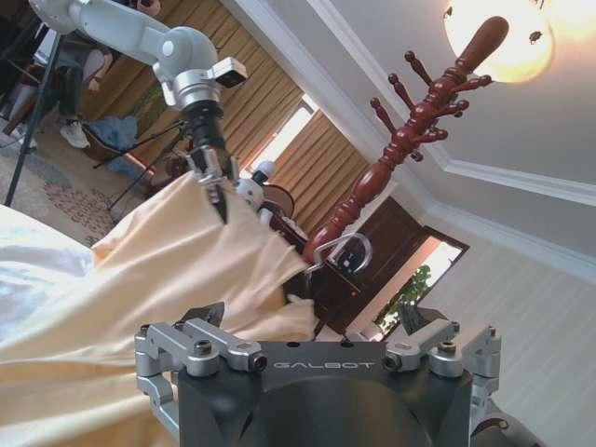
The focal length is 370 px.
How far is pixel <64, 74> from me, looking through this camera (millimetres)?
2710 millimetres.
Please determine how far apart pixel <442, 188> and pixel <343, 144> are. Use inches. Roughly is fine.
60 inches.
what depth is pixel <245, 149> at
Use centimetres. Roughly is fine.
491 centimetres.
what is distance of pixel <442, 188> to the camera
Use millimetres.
4785 millimetres.
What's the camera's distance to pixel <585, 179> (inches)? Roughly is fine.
109 inches.
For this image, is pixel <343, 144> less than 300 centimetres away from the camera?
No.
